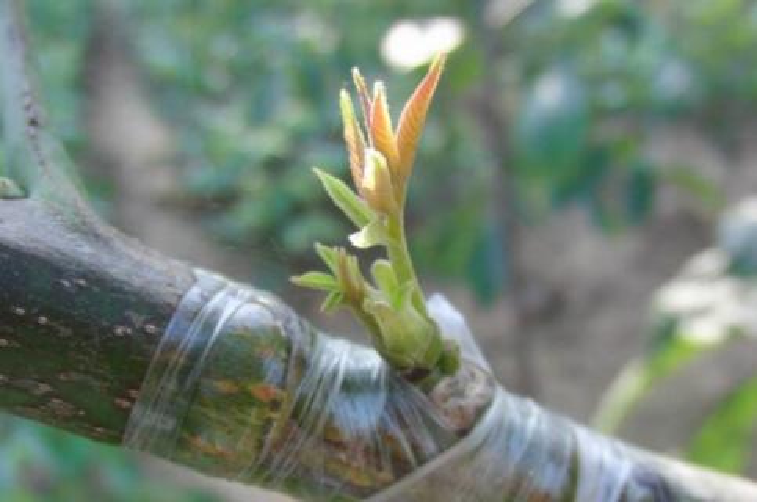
[INFO] the young sprout at pixel (386, 231) observed depth: 22.7 cm.
[INFO] the green leaf at pixel (345, 200) observed depth: 23.0 cm.
[INFO] the green stem at pixel (403, 261) observed depth: 23.0 cm.
[INFO] the orange-tinged leaf at pixel (416, 115) observed depth: 22.3 cm.
